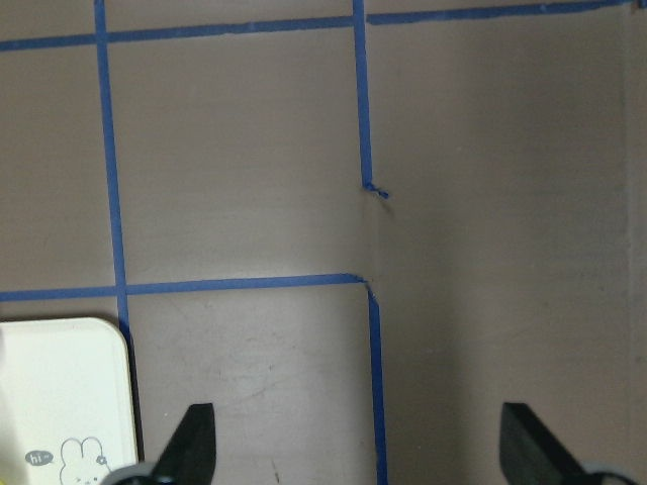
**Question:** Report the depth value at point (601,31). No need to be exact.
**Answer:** About 0.42 metres from the camera.

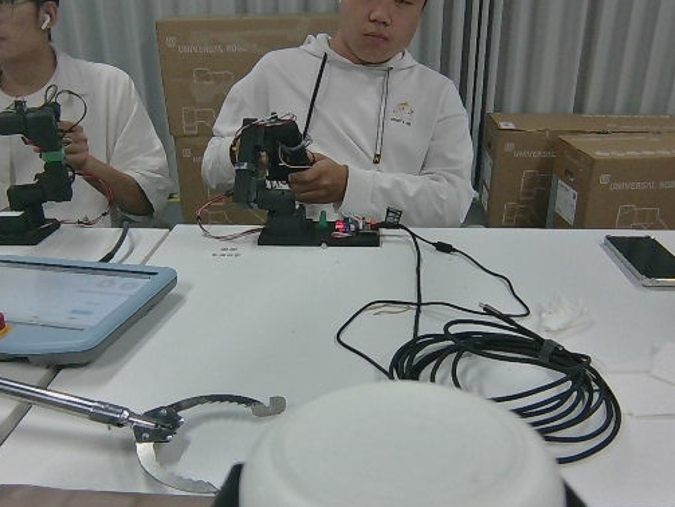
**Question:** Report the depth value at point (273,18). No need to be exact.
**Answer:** About 2.68 metres from the camera.

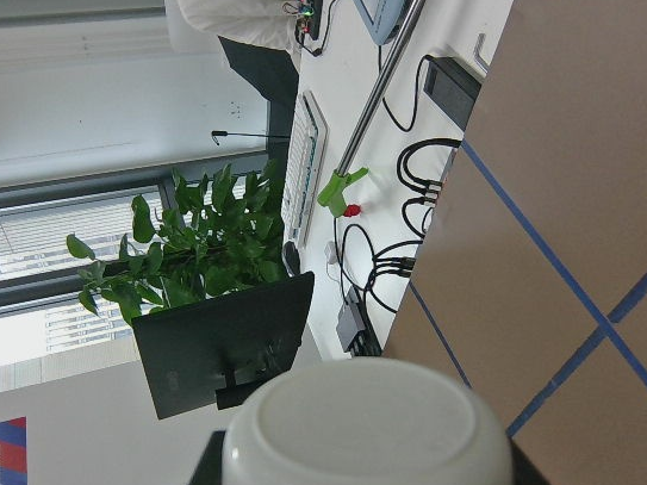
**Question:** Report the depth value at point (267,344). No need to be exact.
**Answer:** About 1.10 metres from the camera.

